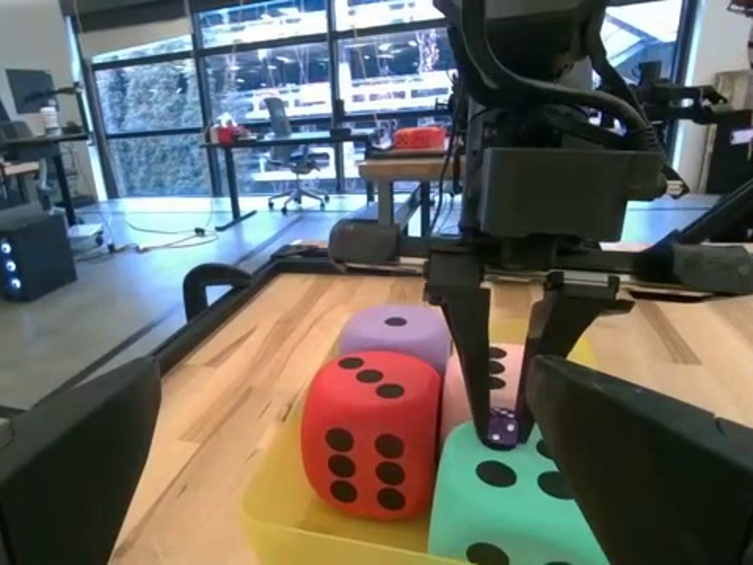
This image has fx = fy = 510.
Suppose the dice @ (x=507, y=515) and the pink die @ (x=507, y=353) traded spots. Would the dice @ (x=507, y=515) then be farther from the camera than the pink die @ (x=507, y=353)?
Yes

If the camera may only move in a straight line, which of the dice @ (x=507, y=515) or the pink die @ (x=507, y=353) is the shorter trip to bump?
The dice

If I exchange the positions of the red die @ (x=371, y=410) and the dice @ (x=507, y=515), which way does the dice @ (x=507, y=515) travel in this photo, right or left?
Left

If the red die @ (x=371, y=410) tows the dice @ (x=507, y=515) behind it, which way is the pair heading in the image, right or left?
Left

